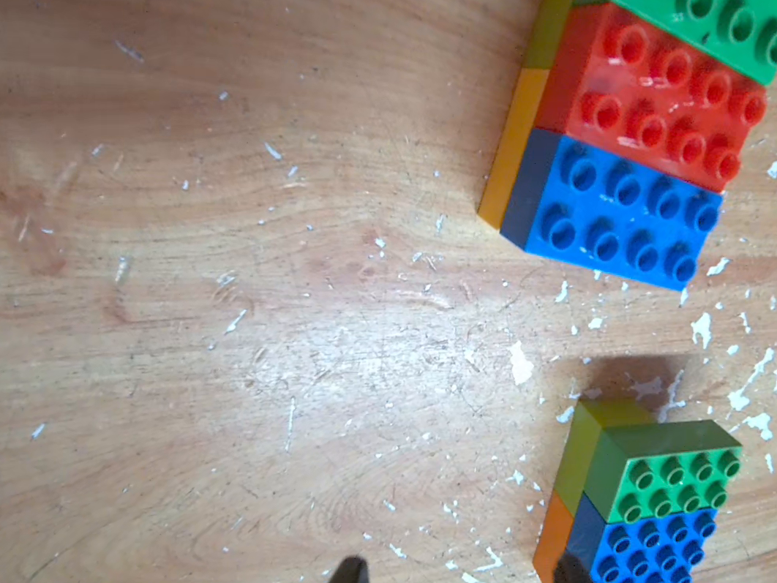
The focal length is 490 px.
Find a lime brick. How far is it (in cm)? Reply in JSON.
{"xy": [664, 468], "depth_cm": 20.3}
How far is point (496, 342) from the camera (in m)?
0.200
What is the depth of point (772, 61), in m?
0.142
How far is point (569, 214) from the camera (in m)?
0.142
